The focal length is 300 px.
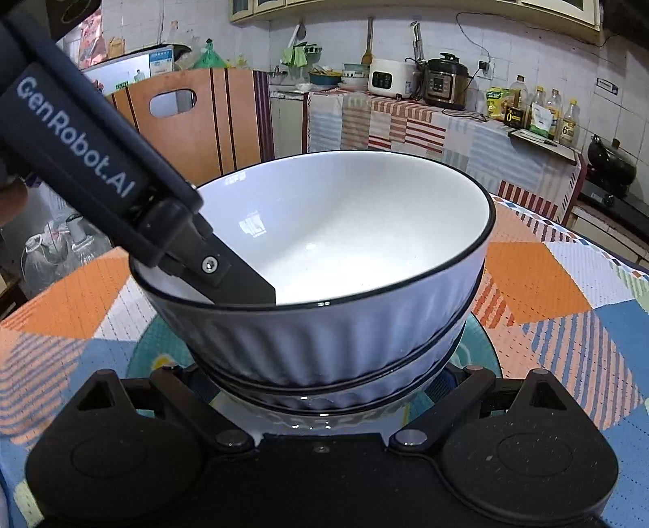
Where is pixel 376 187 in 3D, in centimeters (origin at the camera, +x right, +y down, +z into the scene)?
(2.8, -4.6, 13.8)

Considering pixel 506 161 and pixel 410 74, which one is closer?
pixel 506 161

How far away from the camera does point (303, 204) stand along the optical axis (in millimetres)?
151

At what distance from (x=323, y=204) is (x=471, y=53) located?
1.612m

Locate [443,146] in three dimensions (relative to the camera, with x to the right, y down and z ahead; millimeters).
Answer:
(509, -560, 1075)

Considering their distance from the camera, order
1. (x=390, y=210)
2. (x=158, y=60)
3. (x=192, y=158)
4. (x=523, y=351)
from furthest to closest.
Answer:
(x=158, y=60), (x=192, y=158), (x=523, y=351), (x=390, y=210)

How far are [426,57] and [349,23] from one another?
568mm

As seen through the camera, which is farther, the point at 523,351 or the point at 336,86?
the point at 336,86

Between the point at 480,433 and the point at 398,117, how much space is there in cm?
136.2

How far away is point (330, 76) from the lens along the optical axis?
148.9 cm

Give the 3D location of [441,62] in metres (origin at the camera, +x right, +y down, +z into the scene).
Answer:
(0.575, -1.033, 1.052)

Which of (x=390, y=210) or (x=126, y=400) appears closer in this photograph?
(x=126, y=400)

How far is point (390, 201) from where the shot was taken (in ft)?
0.448

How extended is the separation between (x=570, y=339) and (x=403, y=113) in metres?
1.204

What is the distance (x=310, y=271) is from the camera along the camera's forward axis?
0.153 m

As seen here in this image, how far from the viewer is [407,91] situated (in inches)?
49.09

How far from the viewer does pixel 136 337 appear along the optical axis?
22.7 cm

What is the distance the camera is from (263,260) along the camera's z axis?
14.9 centimetres

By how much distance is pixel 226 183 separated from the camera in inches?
5.25

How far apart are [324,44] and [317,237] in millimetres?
2091

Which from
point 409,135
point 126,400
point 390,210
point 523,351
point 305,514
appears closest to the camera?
point 305,514

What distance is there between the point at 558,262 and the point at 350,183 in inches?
12.98

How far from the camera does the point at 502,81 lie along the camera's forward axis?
1021mm
